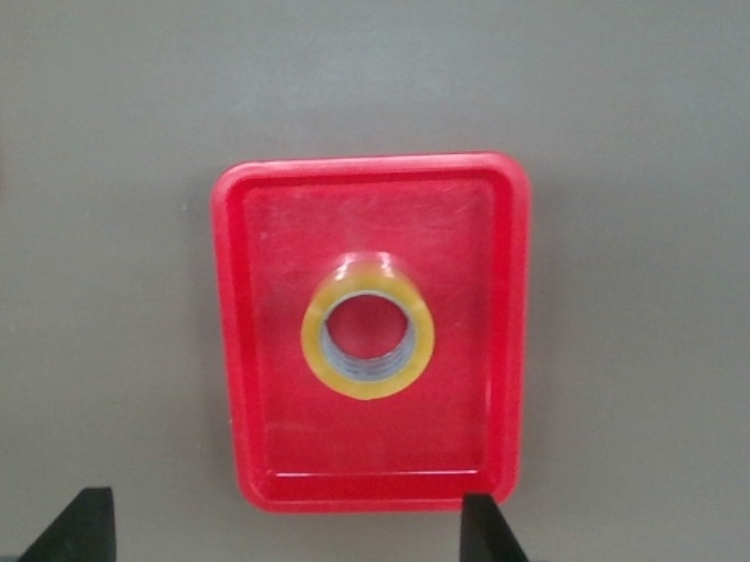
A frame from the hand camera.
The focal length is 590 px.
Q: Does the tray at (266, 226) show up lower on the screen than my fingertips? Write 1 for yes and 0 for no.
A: 0
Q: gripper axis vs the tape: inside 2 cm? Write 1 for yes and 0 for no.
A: 0
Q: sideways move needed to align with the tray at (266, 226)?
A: 4.4 cm to the left
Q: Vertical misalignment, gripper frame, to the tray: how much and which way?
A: 7.4 cm up
